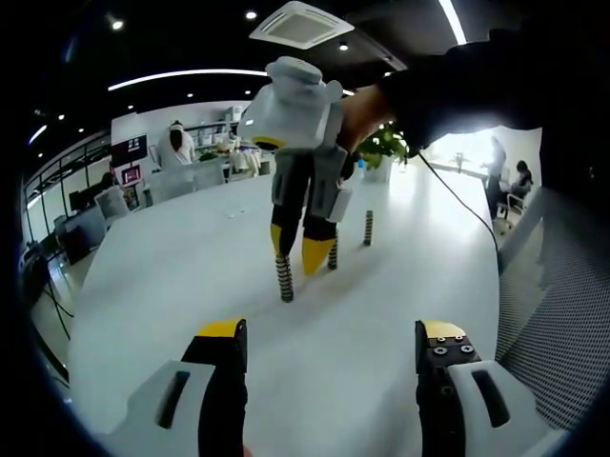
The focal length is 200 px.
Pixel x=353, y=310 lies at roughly 21.1 cm from the camera.
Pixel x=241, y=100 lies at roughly 338.6 cm from the camera.
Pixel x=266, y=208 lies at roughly 56.7 cm from the camera.
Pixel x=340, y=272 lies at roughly 27.8 cm from the camera.
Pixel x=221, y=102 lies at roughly 315.1 cm from the camera.
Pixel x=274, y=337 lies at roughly 17.5 cm from the camera.
